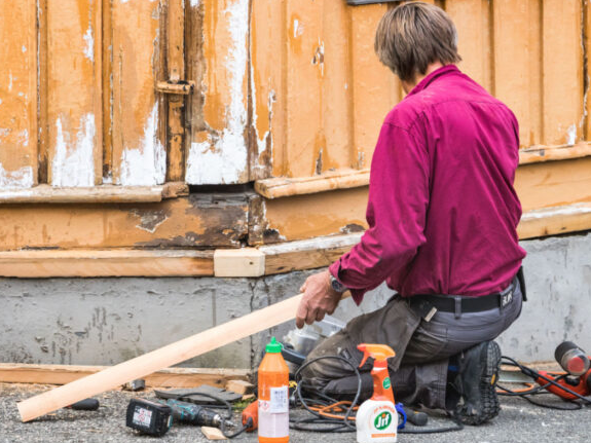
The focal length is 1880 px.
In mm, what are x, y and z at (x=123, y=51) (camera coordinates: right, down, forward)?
(-954, -942, 10459)

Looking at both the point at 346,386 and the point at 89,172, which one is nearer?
the point at 346,386

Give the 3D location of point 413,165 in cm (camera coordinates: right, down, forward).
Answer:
(49, -23, 777)

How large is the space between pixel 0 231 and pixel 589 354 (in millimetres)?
3840

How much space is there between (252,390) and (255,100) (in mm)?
1825

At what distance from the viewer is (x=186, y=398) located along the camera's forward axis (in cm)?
941

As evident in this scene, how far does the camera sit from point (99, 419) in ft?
28.9

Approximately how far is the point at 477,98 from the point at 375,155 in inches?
23.3

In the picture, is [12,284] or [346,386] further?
[12,284]

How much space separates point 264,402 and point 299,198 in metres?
3.42

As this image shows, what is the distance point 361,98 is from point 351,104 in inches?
2.9

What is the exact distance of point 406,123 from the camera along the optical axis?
7833 millimetres

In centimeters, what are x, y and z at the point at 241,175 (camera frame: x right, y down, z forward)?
(-31, -26, 1068)

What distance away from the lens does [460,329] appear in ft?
27.4

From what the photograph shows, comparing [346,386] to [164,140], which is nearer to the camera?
[346,386]

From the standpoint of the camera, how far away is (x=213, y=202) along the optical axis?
35.4 feet

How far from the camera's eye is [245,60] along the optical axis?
34.7ft

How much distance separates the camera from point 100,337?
10646 mm

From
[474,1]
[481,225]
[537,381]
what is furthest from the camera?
[474,1]

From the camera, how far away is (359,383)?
856 centimetres

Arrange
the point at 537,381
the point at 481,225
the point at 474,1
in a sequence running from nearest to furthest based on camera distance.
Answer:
1. the point at 481,225
2. the point at 537,381
3. the point at 474,1

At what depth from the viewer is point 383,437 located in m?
7.85

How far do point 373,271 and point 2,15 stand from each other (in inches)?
138
